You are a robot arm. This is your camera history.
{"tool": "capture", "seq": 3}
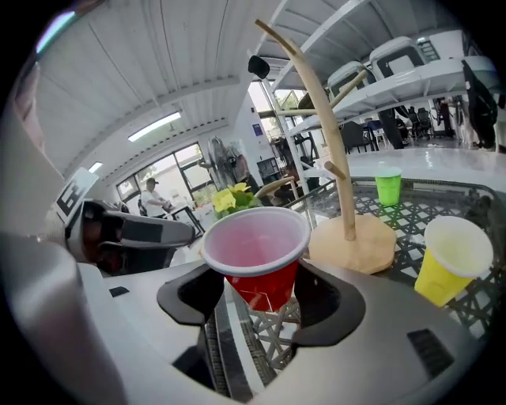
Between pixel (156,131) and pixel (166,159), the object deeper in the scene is pixel (166,159).
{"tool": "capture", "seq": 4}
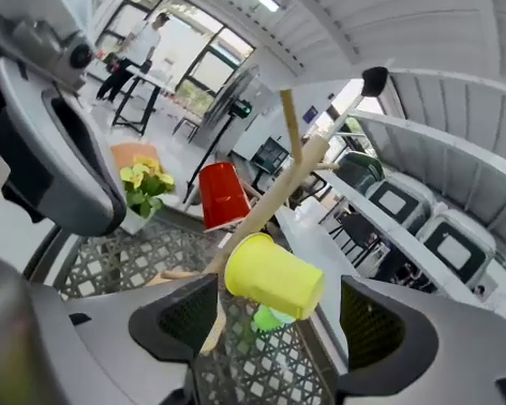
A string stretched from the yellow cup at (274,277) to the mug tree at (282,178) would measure 0.09 m.
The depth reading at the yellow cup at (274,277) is 0.13 m.
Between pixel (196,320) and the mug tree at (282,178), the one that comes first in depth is pixel (196,320).
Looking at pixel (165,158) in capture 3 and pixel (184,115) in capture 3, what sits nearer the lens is pixel (184,115) in capture 3.
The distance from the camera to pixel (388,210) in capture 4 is 0.59 m.
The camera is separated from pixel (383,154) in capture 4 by 0.95 m.
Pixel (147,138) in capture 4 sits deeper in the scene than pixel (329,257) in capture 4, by 1.39 m.
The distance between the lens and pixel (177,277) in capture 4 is 0.16 m.
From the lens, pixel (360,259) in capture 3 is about 0.13 m away.
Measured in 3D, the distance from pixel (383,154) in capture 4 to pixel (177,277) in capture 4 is 1.38 m.
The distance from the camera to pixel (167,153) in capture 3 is 3.34 m.
